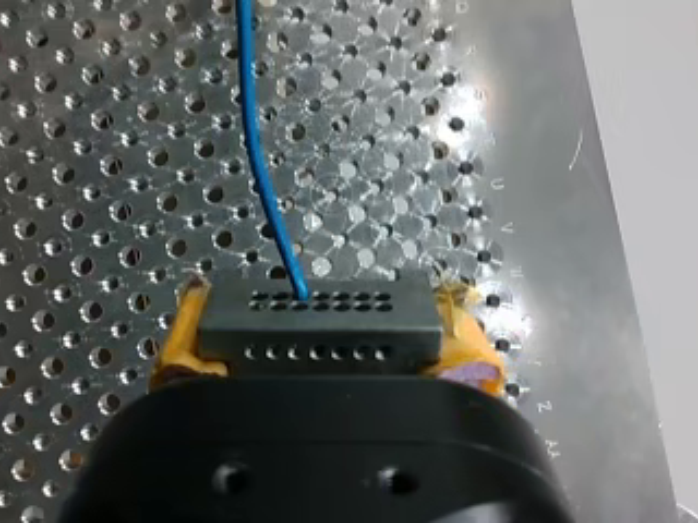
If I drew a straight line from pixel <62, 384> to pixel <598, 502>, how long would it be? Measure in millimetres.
approx 247 mm
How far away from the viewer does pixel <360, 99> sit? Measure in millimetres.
I'd estimate 300 mm.
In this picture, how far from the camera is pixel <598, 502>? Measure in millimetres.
305 mm or so.
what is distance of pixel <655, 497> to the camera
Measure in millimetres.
I'd estimate 307 mm.
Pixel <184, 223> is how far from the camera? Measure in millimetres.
Around 289 mm.
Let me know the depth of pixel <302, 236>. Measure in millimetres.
That's 294 mm.
